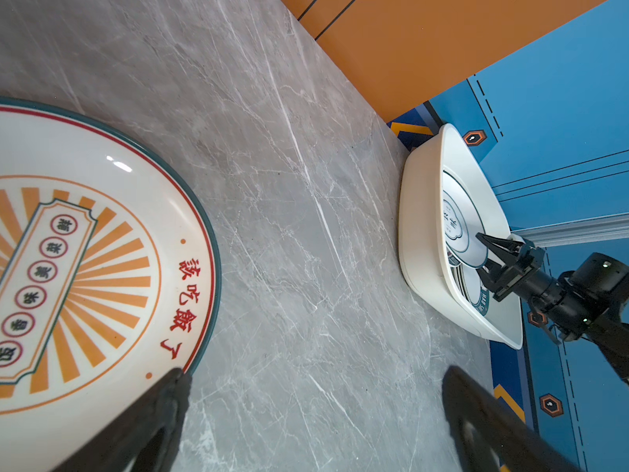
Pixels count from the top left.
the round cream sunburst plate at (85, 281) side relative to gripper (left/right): left
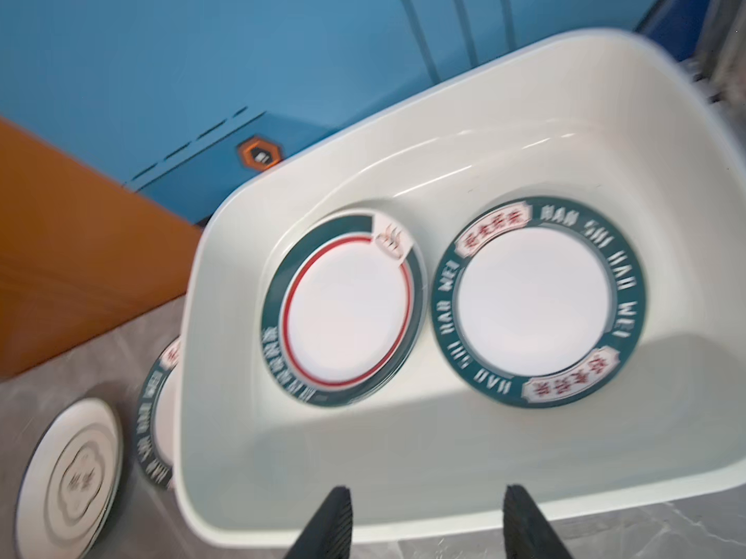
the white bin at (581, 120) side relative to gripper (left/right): right
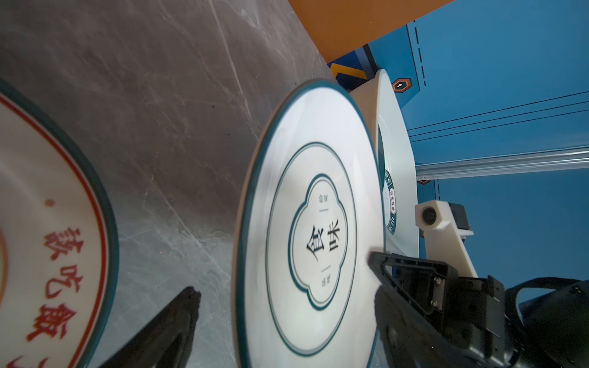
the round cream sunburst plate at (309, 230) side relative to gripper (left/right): right
